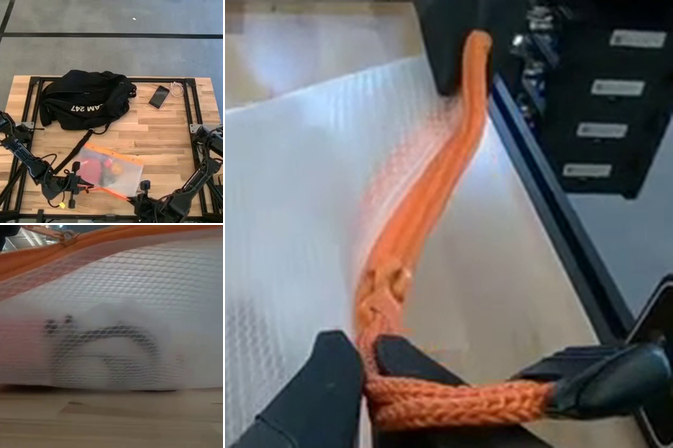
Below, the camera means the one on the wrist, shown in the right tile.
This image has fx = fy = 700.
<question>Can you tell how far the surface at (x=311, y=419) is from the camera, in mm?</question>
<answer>74 millimeters</answer>
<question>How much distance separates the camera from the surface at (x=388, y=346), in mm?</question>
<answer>102 millimeters</answer>
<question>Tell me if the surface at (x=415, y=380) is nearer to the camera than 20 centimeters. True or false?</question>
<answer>true</answer>
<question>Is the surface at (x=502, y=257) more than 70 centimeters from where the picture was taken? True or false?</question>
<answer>false</answer>
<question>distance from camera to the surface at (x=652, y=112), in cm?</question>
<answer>68.5 centimeters</answer>
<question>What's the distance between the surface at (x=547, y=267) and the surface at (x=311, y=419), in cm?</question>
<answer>26.5 centimeters</answer>
